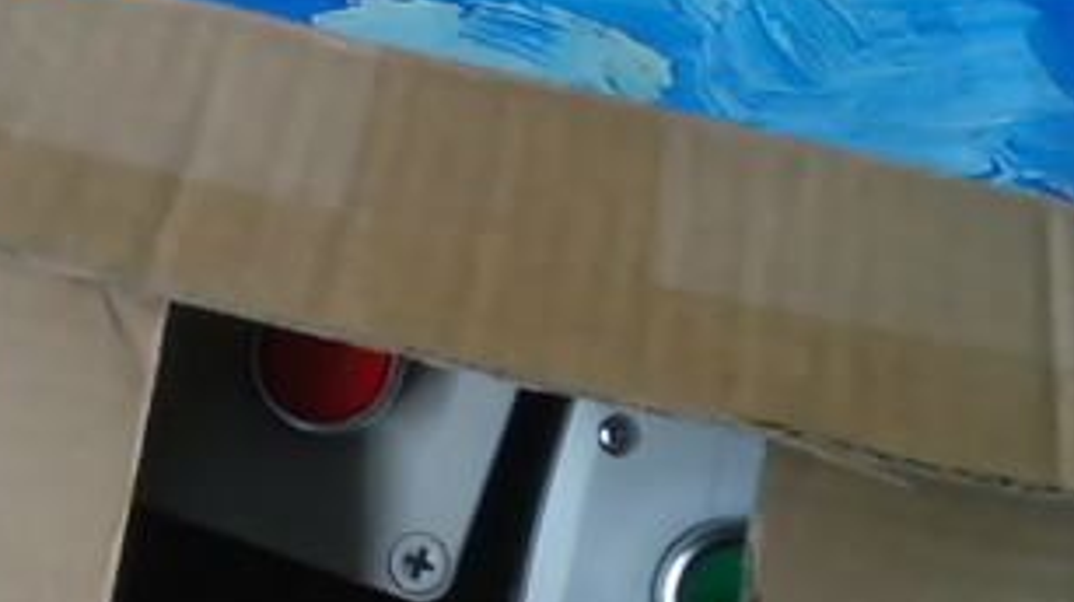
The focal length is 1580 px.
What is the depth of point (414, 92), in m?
0.241
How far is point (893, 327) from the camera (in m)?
0.225
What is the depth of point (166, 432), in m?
0.292
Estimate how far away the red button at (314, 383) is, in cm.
28.5
